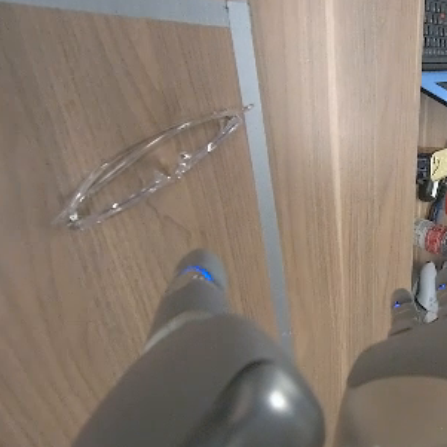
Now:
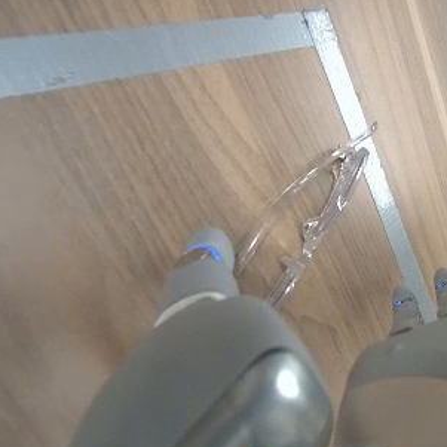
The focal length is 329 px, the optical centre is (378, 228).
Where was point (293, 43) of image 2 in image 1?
[211, 21]
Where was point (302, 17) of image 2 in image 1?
[225, 3]
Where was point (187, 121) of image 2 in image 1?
[107, 53]
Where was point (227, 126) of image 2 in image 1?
[139, 66]
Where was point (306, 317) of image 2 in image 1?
[169, 217]
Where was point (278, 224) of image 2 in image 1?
[162, 146]
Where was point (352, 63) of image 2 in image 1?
[260, 49]
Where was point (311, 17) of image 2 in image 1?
[232, 5]
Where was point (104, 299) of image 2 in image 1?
[14, 153]
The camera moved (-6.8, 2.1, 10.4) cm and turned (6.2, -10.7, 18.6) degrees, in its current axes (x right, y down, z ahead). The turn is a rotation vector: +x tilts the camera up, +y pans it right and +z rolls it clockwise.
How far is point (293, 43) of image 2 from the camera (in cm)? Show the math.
Match in image 1: (211, 21)
Lens distortion: small, but non-square pixels can throw off triangulation
Depth ≈ 19.6 cm
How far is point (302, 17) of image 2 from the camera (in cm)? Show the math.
Match in image 1: (225, 3)
Lens distortion: small, but non-square pixels can throw off triangulation
Depth ≈ 20.1 cm
